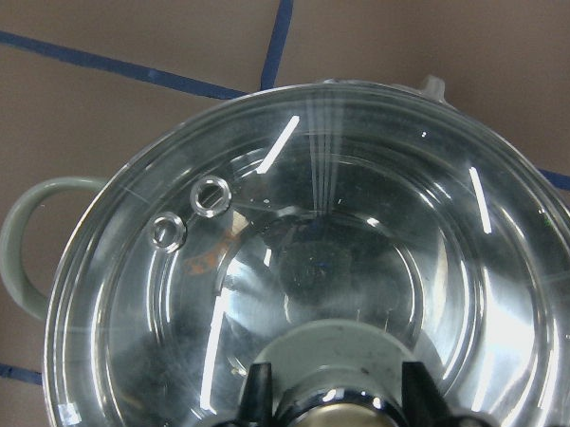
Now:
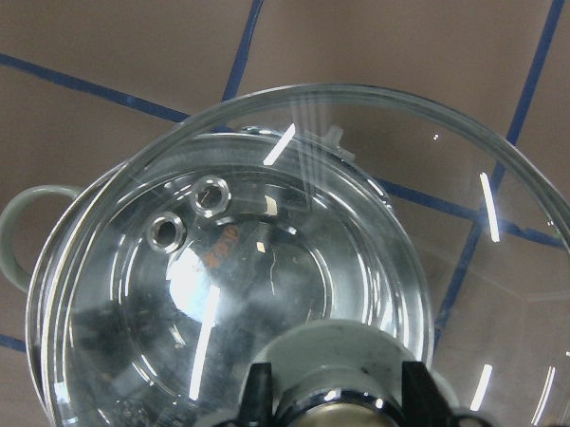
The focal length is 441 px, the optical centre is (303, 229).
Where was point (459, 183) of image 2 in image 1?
[558, 147]
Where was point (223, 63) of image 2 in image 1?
[262, 20]
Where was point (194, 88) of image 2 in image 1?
[230, 54]
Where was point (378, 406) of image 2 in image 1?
moved
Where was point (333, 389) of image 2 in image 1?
moved
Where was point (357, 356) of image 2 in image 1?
moved
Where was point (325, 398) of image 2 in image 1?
moved
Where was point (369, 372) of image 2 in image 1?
moved
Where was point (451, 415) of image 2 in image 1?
on the gripper
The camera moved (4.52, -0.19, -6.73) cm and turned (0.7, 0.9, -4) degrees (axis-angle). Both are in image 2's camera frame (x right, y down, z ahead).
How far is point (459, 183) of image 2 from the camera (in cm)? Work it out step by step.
In image 1: (558, 147)
Lens distortion: small
With the camera's turn undone = (558, 147) rotated by (-0.7, -0.9, 4) degrees = (553, 171)
Parallax in x = 553 - 459 = 94 px
Pixels from centre = 553 - 303 = 250 px
Depth = (focal length * move right - pixels from centre * move ahead) / parallax = (441 * 4.52 - 250 * (-6.73)) / 94 = (1993.32 - (-1682.5)) / 94 = 3675.82 / 94 = 39.1 cm
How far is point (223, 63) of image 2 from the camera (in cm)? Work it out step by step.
In image 1: (262, 20)
Lens distortion: small
With the camera's turn undone = (262, 20) rotated by (-0.7, -0.9, 4) degrees = (270, 24)
Parallax in x = 270 - 223 = 47 px
Pixels from centre = 270 - 303 = -33 px
Depth = (focal length * move right - pixels from centre * move ahead) / parallax = (441 * 4.52 - (-33) * (-6.73)) / 47 = (1993.32 - 222.09) / 47 = 1771.23 / 47 = 37.7 cm
